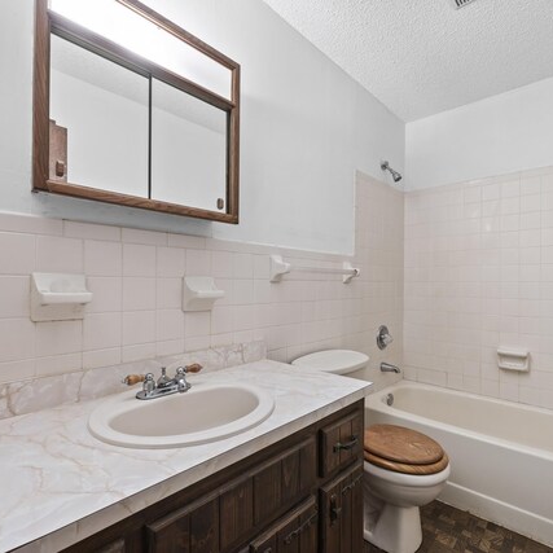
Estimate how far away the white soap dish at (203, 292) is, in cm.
130.6
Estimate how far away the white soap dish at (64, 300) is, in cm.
96.9
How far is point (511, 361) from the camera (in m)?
2.25
